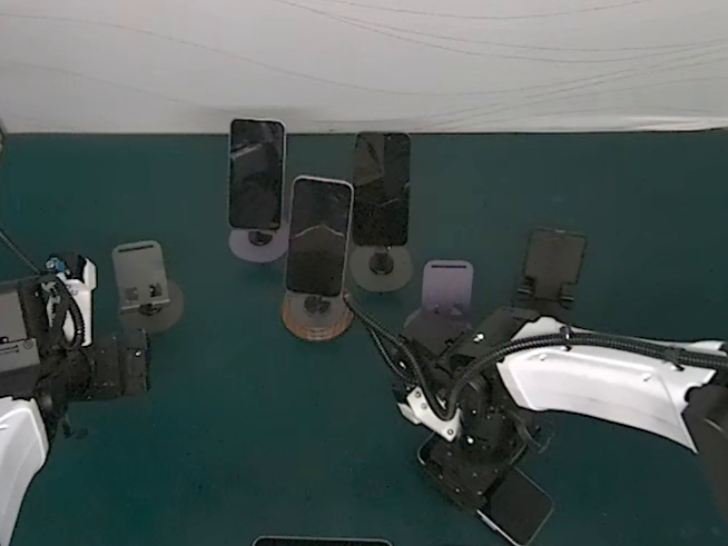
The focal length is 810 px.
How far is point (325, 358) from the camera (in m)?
1.029
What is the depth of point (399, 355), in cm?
77.6
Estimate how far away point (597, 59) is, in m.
1.201
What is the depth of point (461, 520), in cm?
86.7
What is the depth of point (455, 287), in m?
0.963
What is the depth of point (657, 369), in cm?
55.9
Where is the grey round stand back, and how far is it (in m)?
(376, 269), 1.096 m
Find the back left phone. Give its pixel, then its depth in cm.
(256, 185), 104.5 cm
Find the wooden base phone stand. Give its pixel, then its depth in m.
(315, 318), 1.037 m
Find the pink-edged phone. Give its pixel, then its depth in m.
(322, 212), 0.944 m
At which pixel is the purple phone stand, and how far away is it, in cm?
(445, 283), 95.6 cm
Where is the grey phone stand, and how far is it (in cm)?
(149, 301), 99.5 cm
